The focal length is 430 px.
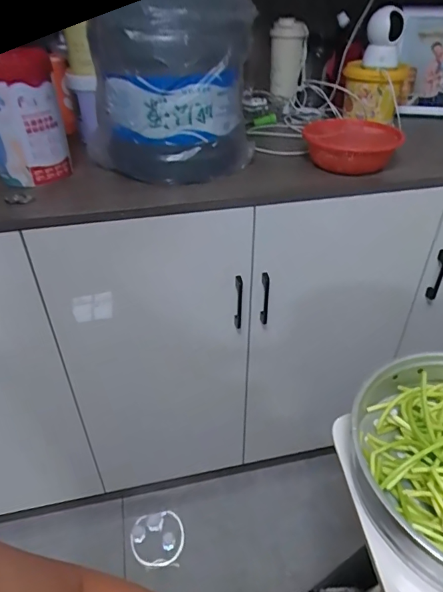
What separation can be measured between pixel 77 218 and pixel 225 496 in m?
0.93

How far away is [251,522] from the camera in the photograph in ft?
3.97

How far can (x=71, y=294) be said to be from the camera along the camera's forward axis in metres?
0.86

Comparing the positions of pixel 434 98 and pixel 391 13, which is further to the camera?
pixel 434 98

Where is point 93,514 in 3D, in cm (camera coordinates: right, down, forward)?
(-34.6, 59.1, 116.0)

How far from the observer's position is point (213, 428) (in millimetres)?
1137

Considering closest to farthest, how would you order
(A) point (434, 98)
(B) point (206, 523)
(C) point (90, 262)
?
(C) point (90, 262)
(A) point (434, 98)
(B) point (206, 523)

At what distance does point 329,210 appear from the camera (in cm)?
75.7

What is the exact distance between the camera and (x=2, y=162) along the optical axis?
696mm

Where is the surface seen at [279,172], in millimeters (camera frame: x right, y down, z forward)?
(107, -229, 791)

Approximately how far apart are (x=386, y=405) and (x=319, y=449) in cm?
80.0

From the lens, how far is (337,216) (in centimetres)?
77.1

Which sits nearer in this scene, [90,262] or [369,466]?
[369,466]

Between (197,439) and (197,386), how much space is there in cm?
19.1

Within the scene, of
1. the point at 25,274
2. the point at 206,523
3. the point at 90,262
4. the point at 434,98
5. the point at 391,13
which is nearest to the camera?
the point at 25,274

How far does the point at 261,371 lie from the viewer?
39.51 inches

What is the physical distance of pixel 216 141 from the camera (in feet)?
2.36

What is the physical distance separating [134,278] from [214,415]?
18.20 inches

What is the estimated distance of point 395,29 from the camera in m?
0.87

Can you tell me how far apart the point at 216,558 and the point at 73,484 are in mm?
448

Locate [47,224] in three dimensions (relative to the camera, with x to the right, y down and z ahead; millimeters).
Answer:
(-268, -109, 659)

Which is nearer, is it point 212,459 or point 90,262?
point 90,262

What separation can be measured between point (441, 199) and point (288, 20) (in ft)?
1.92
